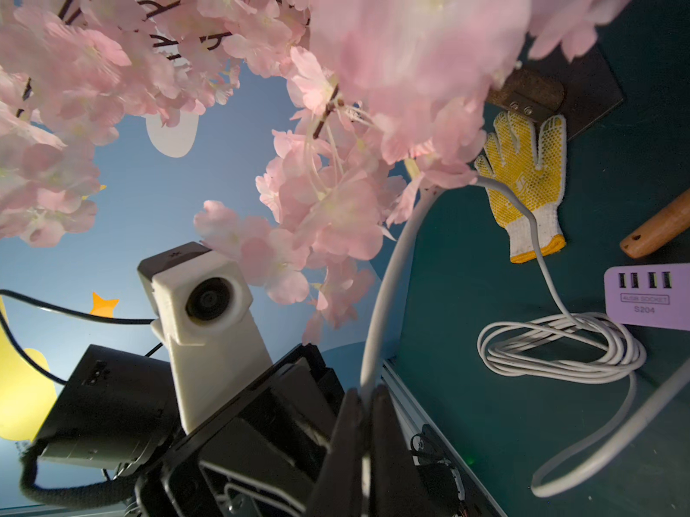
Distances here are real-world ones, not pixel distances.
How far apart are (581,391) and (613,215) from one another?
0.584ft

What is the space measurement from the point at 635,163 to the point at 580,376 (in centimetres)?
21.1

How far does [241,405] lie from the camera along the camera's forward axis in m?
0.147

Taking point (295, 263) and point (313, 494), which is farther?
point (295, 263)

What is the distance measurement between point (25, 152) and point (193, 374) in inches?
7.28

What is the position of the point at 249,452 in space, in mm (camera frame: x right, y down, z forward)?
(-40, 76, 129)

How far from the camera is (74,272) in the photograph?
0.582 meters

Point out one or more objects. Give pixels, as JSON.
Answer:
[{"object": "thick white cable", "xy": [381, 304]}]

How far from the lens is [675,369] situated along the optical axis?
235 millimetres

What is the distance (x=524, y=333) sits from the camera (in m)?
0.371

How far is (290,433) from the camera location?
0.140 metres

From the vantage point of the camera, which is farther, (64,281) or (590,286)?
(64,281)

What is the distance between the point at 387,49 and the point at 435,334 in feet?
1.821

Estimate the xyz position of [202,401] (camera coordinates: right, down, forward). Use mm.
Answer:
(-67, 62, 145)

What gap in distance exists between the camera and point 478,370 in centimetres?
44.7

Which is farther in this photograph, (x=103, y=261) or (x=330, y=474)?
(x=103, y=261)

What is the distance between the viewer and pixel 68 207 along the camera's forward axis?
0.223 m

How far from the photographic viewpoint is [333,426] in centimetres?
13.5
